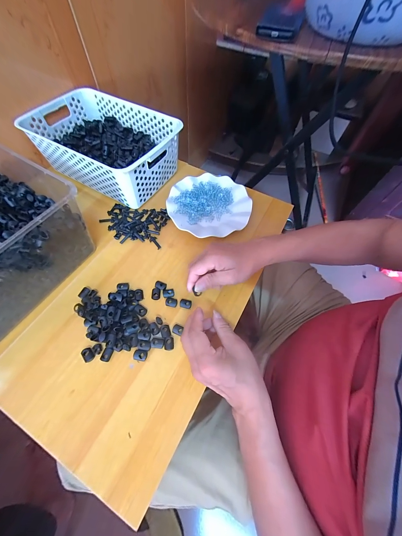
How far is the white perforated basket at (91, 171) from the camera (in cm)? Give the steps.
Edges: (23, 114), (169, 180)
Real size ≈ 37.0 cm
Size in the image = √((169 − 23)² + (180 − 114)²) = 160 px
Focal length ≈ 210 px
Depth = focal length × real size ÷ size in the image = 210 × 37.0 ÷ 160 = 48.6 cm
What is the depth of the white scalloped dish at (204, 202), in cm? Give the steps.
Edges: (166, 204), (252, 204)
Real size ≈ 19.4 cm
Size in the image = 252 − 166 = 86 px
Depth = focal length × real size ÷ size in the image = 210 × 19.4 ÷ 86 = 47.4 cm
